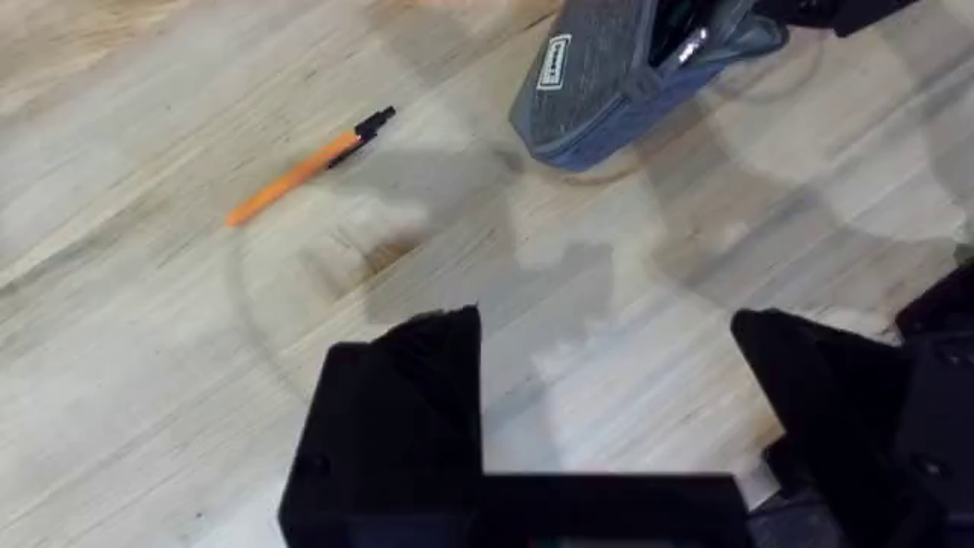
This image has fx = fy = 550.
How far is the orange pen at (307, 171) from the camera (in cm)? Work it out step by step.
Actual size ≈ 14.7 cm
Endpoints: (229, 225), (394, 111)
Size in pixels = sqrt((394 - 229)^2 + (225 - 111)^2) = 201 px
Distance = focal length * actual size / size in pixels = 550 * 14.7 / 201 = 40.2 cm
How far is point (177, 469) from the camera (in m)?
0.414
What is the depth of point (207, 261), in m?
0.405
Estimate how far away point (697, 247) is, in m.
0.462
